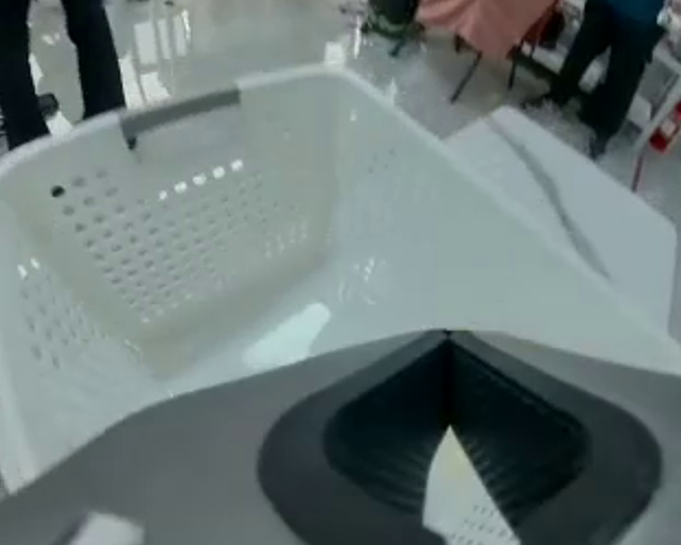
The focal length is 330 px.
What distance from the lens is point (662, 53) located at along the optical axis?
989 mm

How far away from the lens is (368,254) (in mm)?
334

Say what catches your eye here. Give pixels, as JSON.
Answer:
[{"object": "basket", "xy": [154, 226]}]

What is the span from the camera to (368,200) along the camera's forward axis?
0.940 feet

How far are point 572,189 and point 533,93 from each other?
1628 mm

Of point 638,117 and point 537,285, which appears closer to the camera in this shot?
point 537,285

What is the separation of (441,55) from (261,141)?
2.01m

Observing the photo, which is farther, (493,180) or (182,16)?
(182,16)

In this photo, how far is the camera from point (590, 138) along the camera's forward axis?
1.41 metres

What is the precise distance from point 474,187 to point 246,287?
0.25 metres

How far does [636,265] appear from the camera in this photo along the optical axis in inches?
16.86

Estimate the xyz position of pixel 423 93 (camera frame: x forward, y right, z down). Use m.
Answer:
(1.444, 0.386, -0.890)

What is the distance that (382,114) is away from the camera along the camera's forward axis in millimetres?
221

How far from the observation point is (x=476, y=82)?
1566 millimetres

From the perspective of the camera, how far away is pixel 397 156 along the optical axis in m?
0.23

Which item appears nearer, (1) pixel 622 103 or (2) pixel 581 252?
(2) pixel 581 252

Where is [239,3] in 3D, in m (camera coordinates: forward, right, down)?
(1.752, -0.795, -1.675)

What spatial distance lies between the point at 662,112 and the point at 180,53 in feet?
9.05
